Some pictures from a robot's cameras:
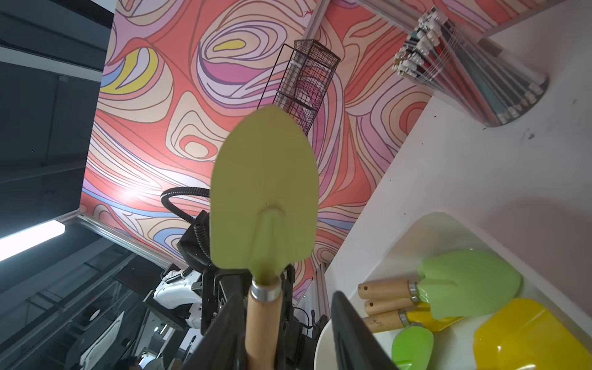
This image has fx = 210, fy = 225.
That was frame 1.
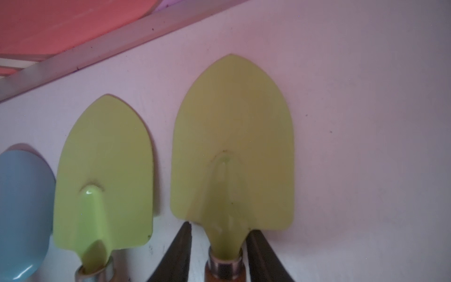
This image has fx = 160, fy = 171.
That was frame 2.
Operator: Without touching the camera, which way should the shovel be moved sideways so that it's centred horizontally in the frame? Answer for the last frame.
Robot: Right
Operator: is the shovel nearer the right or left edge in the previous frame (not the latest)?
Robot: Right
